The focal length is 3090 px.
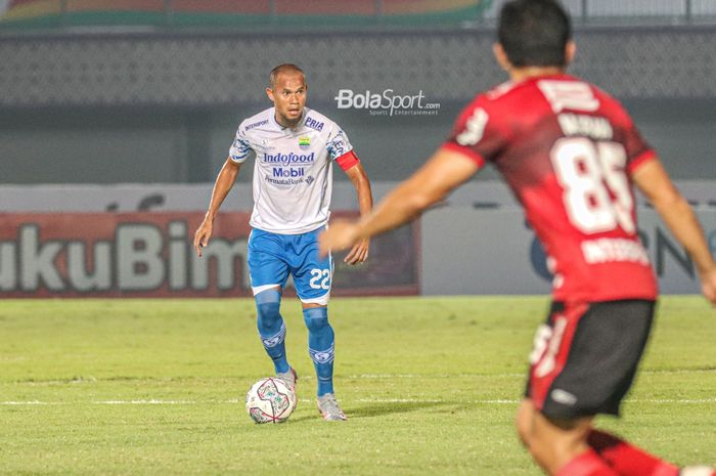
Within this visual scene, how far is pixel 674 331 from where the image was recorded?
36.7 metres

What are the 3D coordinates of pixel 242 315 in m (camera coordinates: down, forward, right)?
(1.07, 42.66, -1.59)

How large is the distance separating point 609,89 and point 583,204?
2093 inches

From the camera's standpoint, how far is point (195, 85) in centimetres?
6400

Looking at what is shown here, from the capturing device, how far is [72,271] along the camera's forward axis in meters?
46.8

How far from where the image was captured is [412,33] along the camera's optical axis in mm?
63062

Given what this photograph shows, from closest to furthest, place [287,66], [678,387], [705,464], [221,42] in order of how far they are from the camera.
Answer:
[705,464] → [287,66] → [678,387] → [221,42]

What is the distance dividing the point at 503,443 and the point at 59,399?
7583mm

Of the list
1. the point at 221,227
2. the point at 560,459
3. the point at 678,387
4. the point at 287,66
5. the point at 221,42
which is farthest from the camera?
the point at 221,42

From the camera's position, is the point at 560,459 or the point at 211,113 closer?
the point at 560,459

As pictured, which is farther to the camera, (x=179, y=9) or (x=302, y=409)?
(x=179, y=9)

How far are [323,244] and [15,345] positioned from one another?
81.8 feet

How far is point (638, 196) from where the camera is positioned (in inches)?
2092

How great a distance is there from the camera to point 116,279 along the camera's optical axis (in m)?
46.8

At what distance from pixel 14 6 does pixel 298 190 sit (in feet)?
141

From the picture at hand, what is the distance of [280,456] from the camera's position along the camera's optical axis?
15.3 meters

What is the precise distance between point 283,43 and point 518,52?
176 ft

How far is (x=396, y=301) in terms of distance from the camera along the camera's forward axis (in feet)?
153

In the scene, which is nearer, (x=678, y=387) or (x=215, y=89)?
(x=678, y=387)

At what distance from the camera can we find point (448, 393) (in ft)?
75.9

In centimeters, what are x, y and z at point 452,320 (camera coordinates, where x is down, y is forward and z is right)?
(109, 4072, 125)

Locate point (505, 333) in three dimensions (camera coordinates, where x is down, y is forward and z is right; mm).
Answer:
(1137, 36875, 1766)

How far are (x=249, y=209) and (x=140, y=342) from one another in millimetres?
15419
